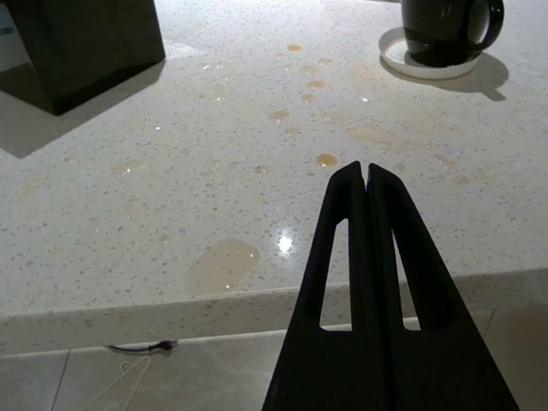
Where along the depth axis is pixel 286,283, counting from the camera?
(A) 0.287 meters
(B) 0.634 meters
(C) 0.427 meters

A

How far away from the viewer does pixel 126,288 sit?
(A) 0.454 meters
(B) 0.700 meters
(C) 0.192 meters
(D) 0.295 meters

D

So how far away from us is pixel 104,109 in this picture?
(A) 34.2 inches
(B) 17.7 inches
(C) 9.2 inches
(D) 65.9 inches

B

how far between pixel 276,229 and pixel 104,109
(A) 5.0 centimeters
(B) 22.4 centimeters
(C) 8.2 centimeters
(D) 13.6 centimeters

B

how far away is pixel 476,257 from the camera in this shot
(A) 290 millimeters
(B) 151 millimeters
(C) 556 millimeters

A

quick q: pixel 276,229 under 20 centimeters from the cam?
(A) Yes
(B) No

B

